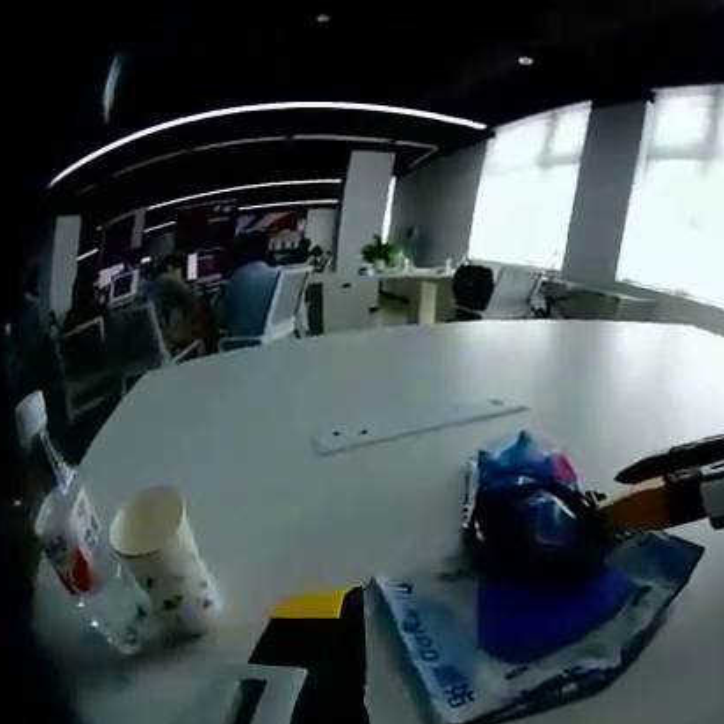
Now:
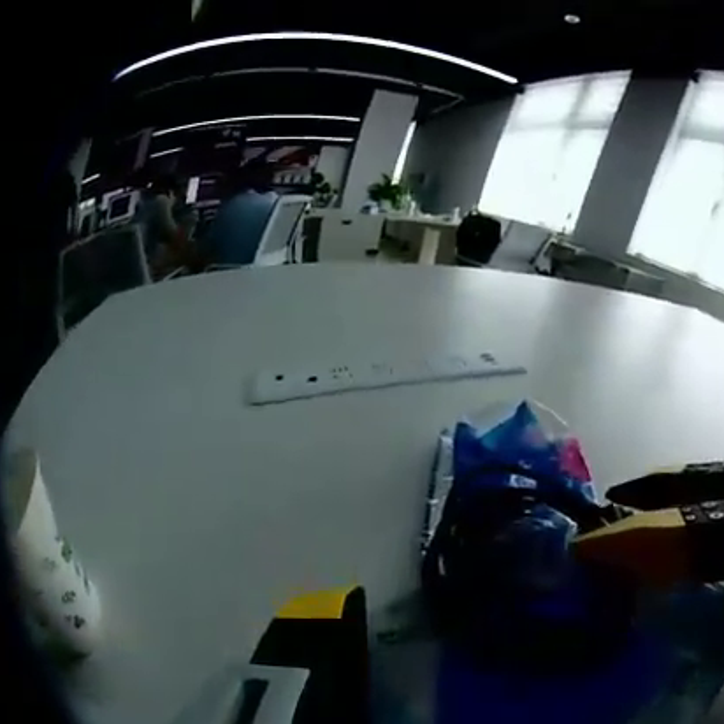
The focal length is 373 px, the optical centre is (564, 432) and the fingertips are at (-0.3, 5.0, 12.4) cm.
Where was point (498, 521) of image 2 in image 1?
[511, 501]
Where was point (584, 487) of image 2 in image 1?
[571, 484]
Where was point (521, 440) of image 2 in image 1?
[524, 456]
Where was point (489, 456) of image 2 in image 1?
[502, 469]
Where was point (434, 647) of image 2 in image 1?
[475, 580]
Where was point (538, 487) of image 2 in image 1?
[537, 482]
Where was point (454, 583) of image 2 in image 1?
[488, 542]
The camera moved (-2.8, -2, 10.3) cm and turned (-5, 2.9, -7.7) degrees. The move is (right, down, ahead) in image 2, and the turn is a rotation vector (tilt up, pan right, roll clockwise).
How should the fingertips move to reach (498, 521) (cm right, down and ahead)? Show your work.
In image 1: (511, 501)
Lens distortion: small
Corrected for the turn = (511, 501) rotated by (5, -2.9, 7.7) degrees = (486, 459)
Disparity in y = 459 - 521 = -62 px
Pixels from centre = 459 - 432 = 27 px
Depth = (focal length * move down - pixels from centre * move ahead) / disparity = (373 * (-2) - 27 * 10.3) / (-62) = (-746 - 278.1) / (-62) = -1024.1 / (-62) = 16.5 cm
Right of the camera = (x - centre x) * depth / focal length = (498 - 564) * 16.5 / 373 = -2.9 cm
Down from the camera = (y - centre y) * depth / focal length = (521 - 432) * 16.5 / 373 = 3.9 cm
From the fingertips = (right, down, depth) - fingertips = (-2.9, 3.9, 16.5) - (-0.3, 5.0, 12.4) = (-2.6, -1.1, 4.1) cm
Is that point where the fingertips would close? no
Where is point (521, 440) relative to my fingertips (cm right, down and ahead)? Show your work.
In image 1: (524, 456)
Lens distortion: small
Corrected for the turn = (524, 456) rotated by (5, -2.9, 7.7) degrees = (504, 417)
Disparity in y = 417 - 440 = -23 px
Pixels from centre = 417 - 432 = -15 px
Depth = (focal length * move down - pixels from centre * move ahead) / disparity = (373 * (-2) - (-15) * 10.3) / (-23) = (-746 - (-154.5)) / (-23) = -591.5 / (-23) = 25.7 cm
Right of the camera = (x - centre x) * depth / focal length = (521 - 564) * 25.7 / 373 = -3.0 cm
Down from the camera = (y - centre y) * depth / focal length = (440 - 432) * 25.7 / 373 = 0.6 cm
From the fingertips = (right, down, depth) - fingertips = (-3.0, 0.6, 25.7) - (-0.3, 5.0, 12.4) = (-2.7, -4.4, 13.3) cm
Is that point where the fingertips would close? no
